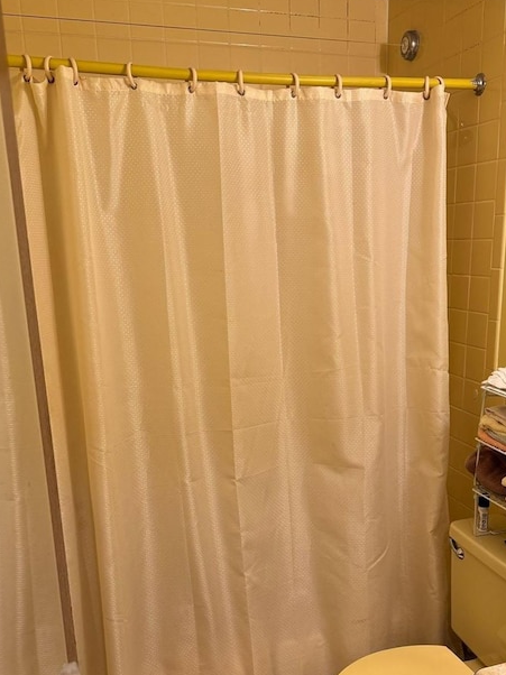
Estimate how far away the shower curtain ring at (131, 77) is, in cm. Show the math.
Edges: (127, 62), (133, 90)
True size: about 6.7 cm
Apparent size = sqrt((133 - 127)^2 + (90 - 62)^2) = 29 px
Focal length: about 680 px
Depth = focal length * true size / apparent size = 680 * 6.7 / 29 = 157.1 cm
